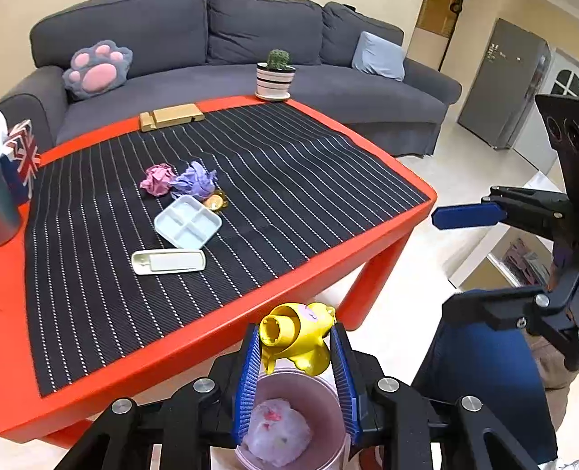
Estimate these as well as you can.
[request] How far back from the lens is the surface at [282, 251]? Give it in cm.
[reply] About 29.0 centimetres from the camera.
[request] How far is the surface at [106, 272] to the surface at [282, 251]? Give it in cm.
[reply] Just about 19.0 centimetres.
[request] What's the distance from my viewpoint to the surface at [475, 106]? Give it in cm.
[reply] About 258.8 centimetres.
